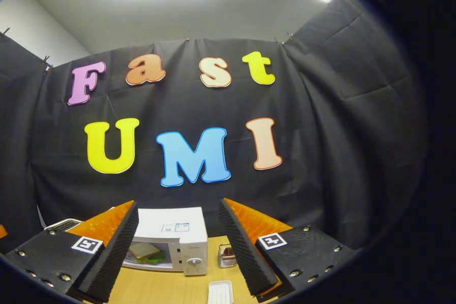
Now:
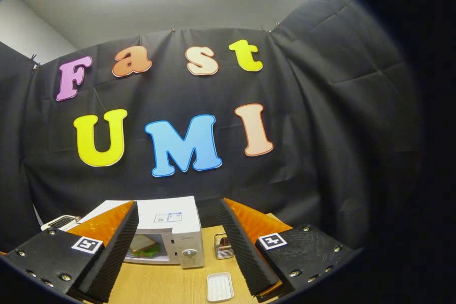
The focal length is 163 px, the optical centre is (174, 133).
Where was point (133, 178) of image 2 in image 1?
[142, 187]
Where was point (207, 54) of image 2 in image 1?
[220, 65]
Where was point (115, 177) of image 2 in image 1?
[124, 185]
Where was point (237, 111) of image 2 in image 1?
[248, 125]
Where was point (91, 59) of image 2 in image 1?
[105, 65]
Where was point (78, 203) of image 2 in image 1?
[84, 208]
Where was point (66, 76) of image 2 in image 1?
[78, 80]
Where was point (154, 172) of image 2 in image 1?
[163, 182]
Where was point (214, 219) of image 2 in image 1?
[218, 228]
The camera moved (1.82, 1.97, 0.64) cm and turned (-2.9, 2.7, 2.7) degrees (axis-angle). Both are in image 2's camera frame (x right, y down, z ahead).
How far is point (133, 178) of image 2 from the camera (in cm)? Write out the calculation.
In image 1: (142, 187)
Lens distortion: too large to triangulate
Depth by eye ≈ 74.3 cm
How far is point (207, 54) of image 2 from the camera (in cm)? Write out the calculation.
In image 1: (220, 65)
Lens distortion: too large to triangulate
Depth by eye ≈ 84.2 cm
